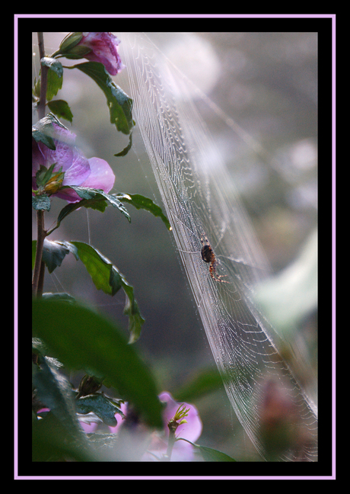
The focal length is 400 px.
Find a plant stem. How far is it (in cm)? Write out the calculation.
Position in the image: (41, 213)
Opposite edges: (39, 295), (41, 34)
Span in the image = sqrt((41 - 39)^2 + (295 - 34)^2) = 261 px
True span ≈ 16.5 cm
Depth = focal length * true span / span in the image = 400 * 16.5 / 261 = 25.3 cm
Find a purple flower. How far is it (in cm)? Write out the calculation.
Position in the image: (70, 165)
Opposite edges: (32, 142), (110, 188)
Span in the image = sqrt((110 - 32)^2 + (188 - 142)^2) = 91 px
True span ≈ 6.0 cm
Depth = focal length * true span / span in the image = 400 * 6.0 / 91 = 26.4 cm
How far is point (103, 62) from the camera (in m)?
0.29
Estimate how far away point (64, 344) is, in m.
0.12
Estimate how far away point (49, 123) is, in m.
0.24
